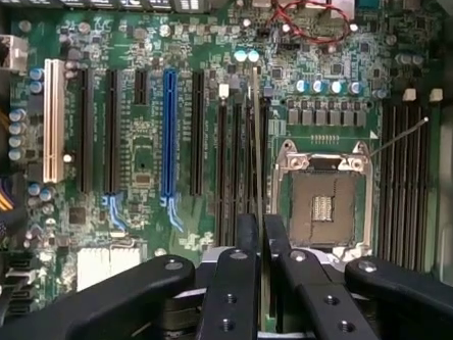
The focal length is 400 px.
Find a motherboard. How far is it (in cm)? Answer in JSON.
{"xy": [143, 112], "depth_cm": 29.7}
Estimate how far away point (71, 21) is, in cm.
29.2
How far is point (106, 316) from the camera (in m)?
0.084
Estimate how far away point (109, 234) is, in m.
0.297
